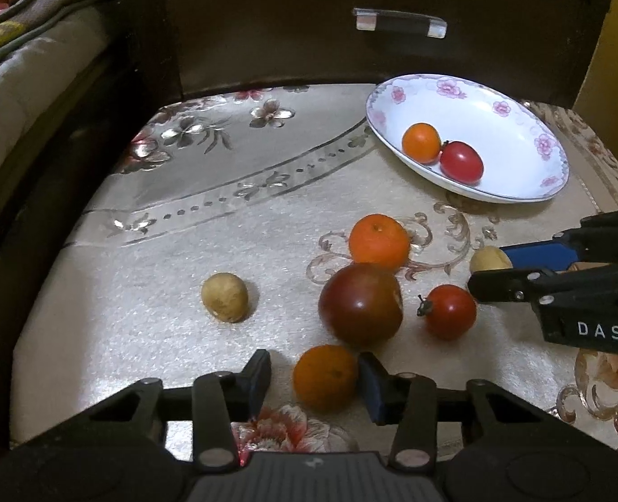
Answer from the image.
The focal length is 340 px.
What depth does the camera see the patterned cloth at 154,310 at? 17.8 cm.
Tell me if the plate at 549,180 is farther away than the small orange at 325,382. Yes.
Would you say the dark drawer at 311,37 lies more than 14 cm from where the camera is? Yes.
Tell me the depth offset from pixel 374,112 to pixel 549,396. -11.0 cm.
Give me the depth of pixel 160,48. 26.9 cm.
